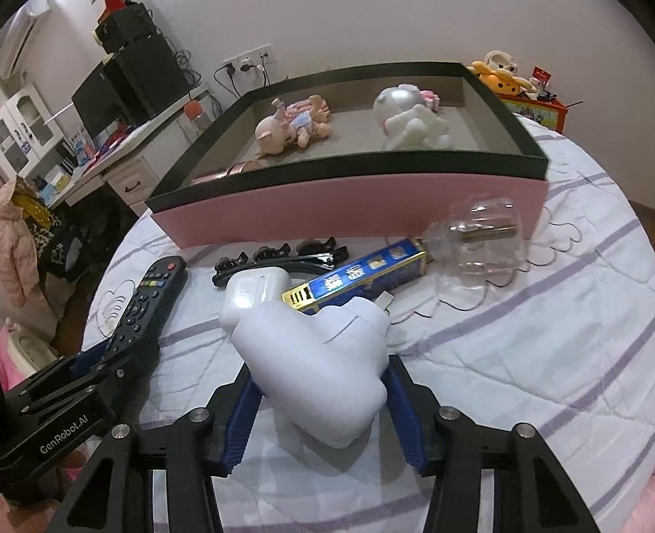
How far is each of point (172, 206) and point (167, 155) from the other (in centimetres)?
94.8

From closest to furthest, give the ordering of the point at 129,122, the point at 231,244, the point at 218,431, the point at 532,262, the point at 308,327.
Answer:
the point at 218,431, the point at 308,327, the point at 532,262, the point at 231,244, the point at 129,122

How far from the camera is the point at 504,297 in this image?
0.126 m

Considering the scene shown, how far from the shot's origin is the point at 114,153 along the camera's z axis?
2.444 ft

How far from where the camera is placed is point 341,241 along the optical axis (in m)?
0.178

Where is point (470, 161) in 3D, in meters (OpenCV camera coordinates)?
(0.071, -0.054, 0.119)

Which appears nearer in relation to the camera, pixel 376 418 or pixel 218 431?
pixel 218 431

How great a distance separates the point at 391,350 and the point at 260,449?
82mm

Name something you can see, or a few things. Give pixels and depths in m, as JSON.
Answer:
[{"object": "pink box", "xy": [349, 209], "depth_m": 0.161}]

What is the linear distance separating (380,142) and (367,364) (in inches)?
8.50

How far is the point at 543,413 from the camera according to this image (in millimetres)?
84

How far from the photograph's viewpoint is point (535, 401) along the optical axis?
89mm

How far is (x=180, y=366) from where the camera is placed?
150 millimetres

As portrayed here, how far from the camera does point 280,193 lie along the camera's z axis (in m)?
0.160

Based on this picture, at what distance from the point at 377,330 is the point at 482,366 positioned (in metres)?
0.059

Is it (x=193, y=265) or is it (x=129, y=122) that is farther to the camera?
(x=129, y=122)

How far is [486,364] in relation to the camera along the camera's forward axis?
0.109m

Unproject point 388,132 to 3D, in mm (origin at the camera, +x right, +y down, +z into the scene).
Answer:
(42, -93, 173)
